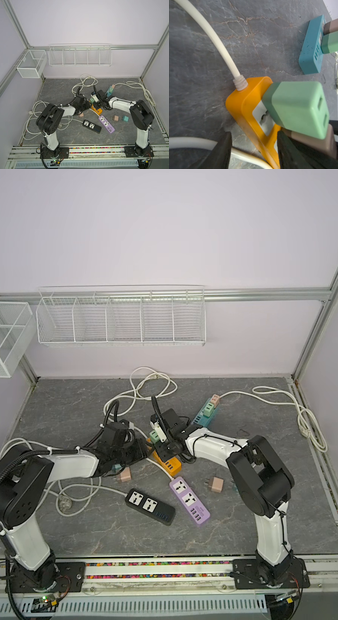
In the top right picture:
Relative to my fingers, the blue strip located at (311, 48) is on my right.
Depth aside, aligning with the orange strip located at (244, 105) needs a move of 6 mm to the left and 35 mm up.
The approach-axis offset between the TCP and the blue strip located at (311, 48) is 155 mm.
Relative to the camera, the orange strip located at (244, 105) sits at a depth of 82 mm.
